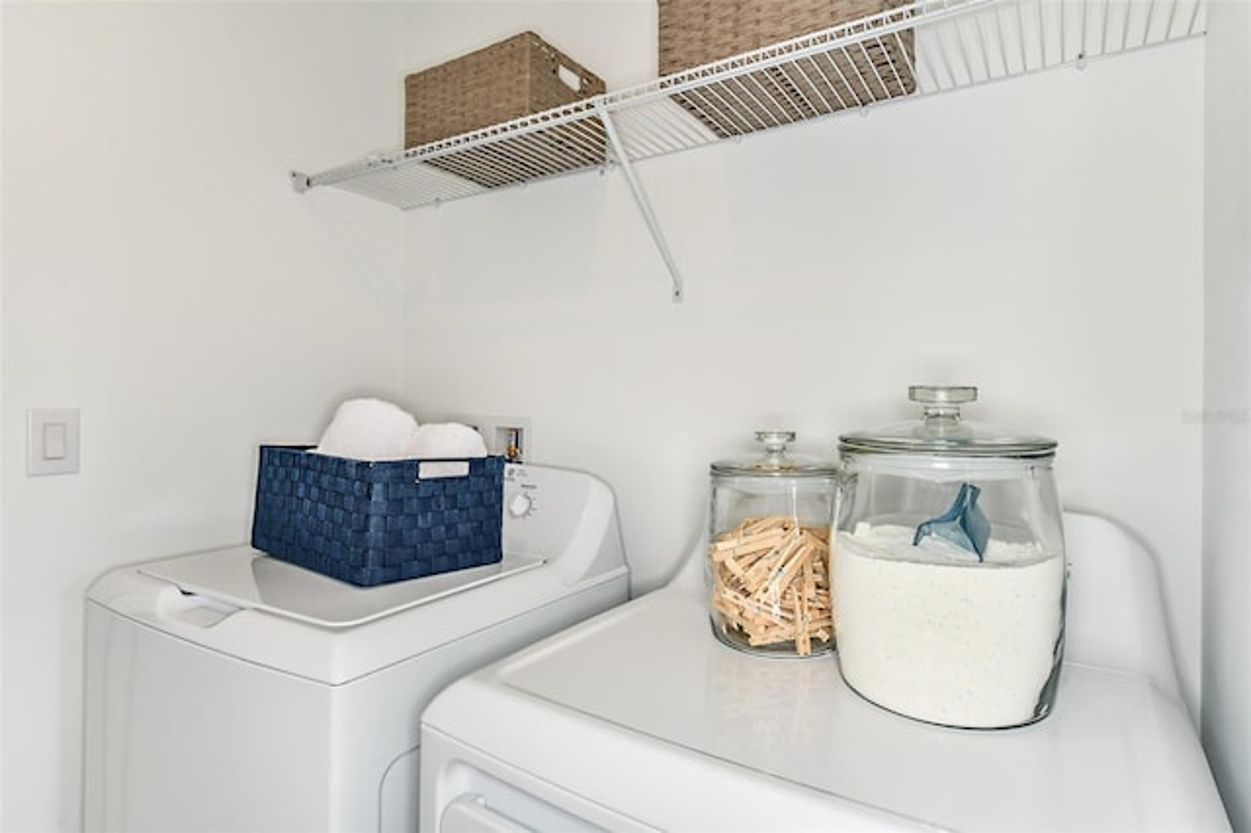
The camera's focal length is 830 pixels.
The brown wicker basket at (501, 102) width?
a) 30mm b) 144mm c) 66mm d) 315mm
d) 315mm

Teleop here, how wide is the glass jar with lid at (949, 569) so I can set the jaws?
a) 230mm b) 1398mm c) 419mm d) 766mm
a) 230mm

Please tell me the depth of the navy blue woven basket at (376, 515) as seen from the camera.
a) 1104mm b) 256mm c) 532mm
a) 1104mm

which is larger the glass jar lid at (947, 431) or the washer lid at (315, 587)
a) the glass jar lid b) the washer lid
b) the washer lid

